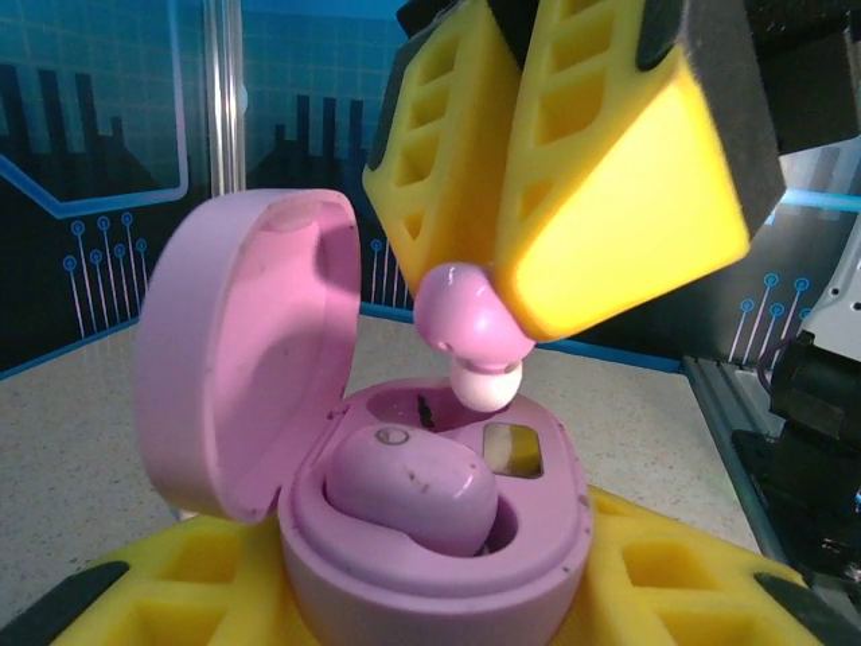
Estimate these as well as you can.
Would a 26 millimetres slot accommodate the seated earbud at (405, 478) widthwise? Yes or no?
yes
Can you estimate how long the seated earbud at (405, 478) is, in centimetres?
2.0 centimetres
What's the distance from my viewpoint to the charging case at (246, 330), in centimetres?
6.8 centimetres
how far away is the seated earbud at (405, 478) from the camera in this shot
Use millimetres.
58 millimetres
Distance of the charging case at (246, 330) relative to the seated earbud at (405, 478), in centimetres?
2.9 centimetres
